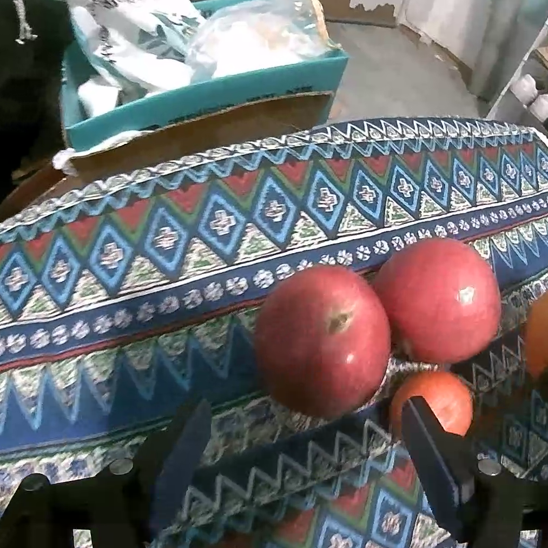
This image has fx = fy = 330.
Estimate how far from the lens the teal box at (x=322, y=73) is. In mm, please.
The teal box at (x=322, y=73) sits about 336 mm away.
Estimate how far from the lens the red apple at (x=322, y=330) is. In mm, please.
The red apple at (x=322, y=330) sits about 139 mm away.
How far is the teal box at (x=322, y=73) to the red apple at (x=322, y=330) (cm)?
Somewhere around 36.4 cm.
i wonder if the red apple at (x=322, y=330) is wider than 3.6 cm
yes
